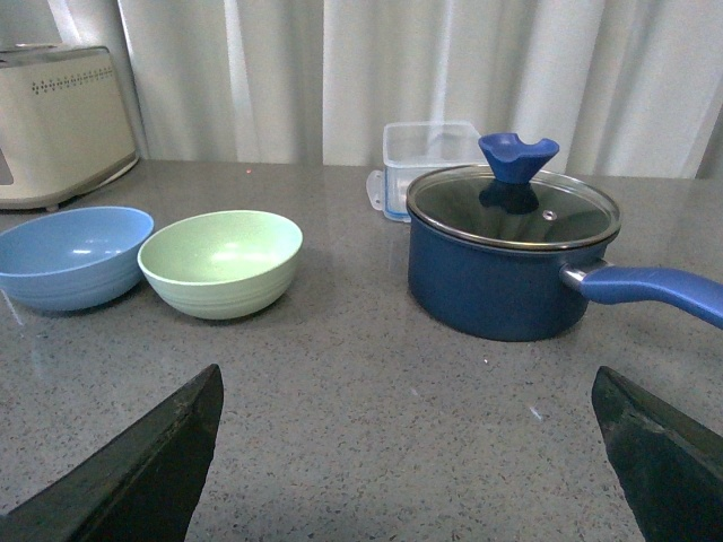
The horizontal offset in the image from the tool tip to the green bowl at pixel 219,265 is 145 mm left.
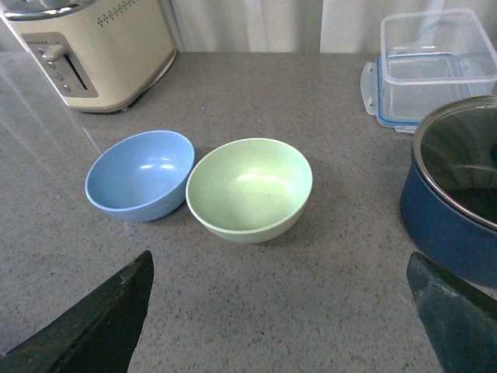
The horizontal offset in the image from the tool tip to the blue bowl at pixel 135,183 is 160 mm left.
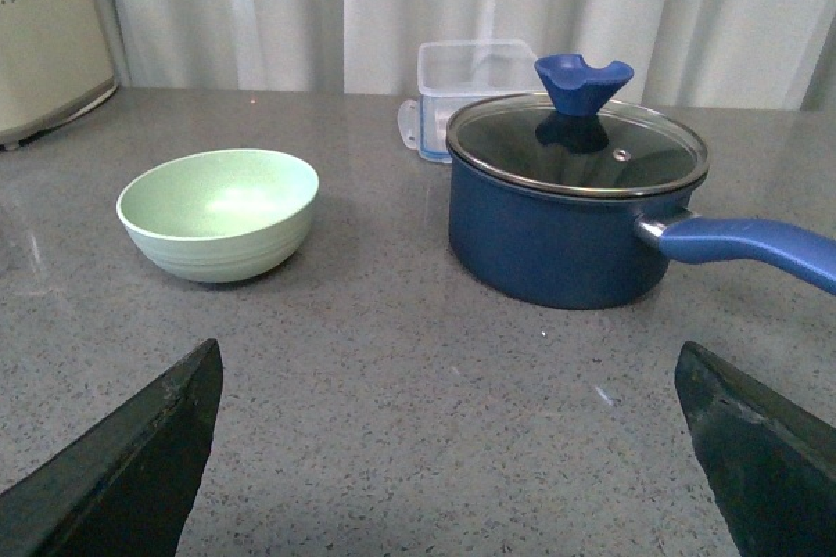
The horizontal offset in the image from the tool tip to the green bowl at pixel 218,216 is 145 mm left.
